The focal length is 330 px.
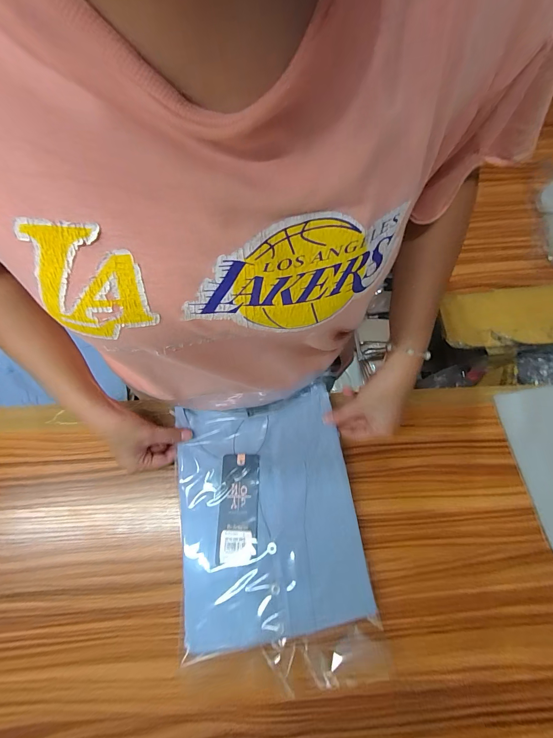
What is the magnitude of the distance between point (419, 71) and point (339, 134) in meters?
0.04

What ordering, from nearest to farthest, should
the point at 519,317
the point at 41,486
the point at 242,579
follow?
the point at 242,579, the point at 41,486, the point at 519,317

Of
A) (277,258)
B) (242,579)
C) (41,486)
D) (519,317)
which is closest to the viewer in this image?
(277,258)

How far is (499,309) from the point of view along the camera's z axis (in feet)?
1.73

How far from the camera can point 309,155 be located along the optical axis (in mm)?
149

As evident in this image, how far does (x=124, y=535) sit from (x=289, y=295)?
37.9cm

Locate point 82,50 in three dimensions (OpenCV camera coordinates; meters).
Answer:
(-0.071, -0.117, 0.119)

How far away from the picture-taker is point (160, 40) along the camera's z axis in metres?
0.12

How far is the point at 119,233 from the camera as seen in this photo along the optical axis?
6.50 inches

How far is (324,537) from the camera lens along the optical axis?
377mm

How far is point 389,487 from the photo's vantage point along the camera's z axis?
0.43m

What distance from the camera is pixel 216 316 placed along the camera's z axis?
201 millimetres

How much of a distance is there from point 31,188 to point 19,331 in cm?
22.8

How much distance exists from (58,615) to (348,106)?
54.0 cm

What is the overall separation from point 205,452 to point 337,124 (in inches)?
14.19

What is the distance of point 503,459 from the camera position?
17.16 inches

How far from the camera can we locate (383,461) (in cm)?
43.8

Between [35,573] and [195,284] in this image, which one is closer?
[195,284]

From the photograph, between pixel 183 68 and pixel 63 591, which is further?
pixel 63 591

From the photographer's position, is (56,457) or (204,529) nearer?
(204,529)

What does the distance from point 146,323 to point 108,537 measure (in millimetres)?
335

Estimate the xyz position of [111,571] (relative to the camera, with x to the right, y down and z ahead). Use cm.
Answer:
(-19.5, 23.9, 38.5)

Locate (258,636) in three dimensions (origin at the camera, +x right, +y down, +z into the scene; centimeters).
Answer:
(-1.9, 27.9, 33.9)
